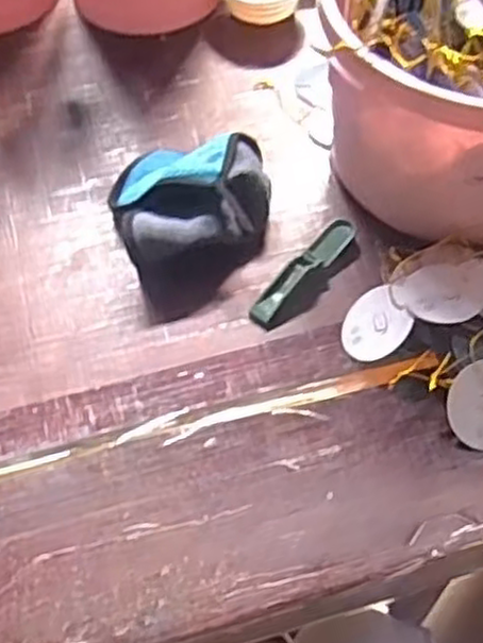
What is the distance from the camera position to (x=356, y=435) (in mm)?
471

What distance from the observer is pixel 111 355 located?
513 mm

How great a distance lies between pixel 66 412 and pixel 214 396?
9.3cm

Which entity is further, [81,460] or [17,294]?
[17,294]

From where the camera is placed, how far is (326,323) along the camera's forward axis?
52.1cm

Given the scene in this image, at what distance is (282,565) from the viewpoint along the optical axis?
423 mm

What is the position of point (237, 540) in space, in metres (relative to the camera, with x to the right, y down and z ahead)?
(-0.002, 0.125, 0.433)

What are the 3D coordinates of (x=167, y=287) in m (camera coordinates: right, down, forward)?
(-0.050, -0.022, 0.545)

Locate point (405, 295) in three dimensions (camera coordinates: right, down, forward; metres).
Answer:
(0.103, -0.015, 0.489)

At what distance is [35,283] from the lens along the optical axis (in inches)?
21.78

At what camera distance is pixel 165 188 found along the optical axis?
21.12 inches

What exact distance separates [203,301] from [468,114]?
0.669ft

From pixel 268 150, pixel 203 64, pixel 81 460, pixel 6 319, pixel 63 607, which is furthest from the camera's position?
pixel 203 64

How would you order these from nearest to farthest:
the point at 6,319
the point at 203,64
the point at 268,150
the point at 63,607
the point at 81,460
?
the point at 63,607, the point at 81,460, the point at 6,319, the point at 268,150, the point at 203,64

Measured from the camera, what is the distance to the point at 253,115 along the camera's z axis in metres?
0.647

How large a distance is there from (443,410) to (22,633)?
0.275 m

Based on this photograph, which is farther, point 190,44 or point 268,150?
point 190,44

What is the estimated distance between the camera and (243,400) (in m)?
0.488

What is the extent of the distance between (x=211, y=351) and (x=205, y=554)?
5.46 inches

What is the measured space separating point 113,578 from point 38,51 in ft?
1.573

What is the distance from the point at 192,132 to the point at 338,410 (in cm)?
27.5

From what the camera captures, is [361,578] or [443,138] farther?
[443,138]

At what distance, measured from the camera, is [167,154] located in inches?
23.42
